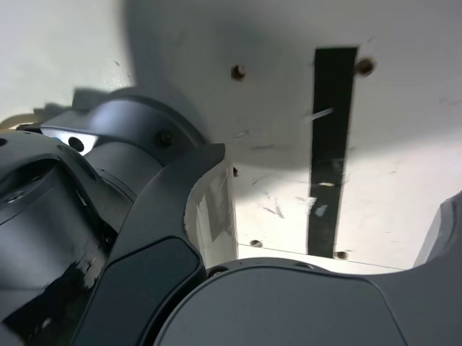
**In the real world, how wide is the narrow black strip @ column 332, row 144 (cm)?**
I'd put it at 1.9 cm.

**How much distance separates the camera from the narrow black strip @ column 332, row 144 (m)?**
I'd estimate 0.164 m.

